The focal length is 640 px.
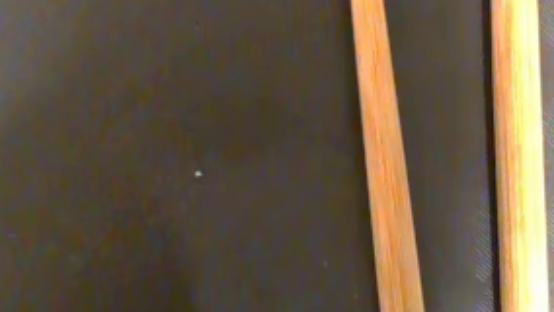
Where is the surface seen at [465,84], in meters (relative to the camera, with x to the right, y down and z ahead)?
(0.031, -0.012, 0.101)

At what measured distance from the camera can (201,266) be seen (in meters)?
0.10

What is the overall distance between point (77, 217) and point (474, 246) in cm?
6.2

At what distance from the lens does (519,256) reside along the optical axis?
100mm

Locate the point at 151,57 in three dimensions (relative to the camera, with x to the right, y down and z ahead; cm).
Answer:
(-1.8, -1.4, 9.5)

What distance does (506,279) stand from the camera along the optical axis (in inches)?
3.98

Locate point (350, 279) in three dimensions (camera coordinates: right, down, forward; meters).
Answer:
(0.012, 0.020, 0.100)

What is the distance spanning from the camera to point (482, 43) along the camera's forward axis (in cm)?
10.1

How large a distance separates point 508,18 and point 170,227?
0.202 feet

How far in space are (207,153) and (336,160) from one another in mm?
20

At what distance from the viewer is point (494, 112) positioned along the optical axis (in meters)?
0.10

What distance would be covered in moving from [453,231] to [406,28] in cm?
3.4

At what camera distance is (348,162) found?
9.9 cm

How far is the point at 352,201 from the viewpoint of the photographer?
100 millimetres

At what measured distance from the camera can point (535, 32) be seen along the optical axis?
0.10 m

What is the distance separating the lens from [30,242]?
0.309ft

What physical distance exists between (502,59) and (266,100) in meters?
0.04

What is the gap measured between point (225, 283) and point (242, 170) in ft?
0.06
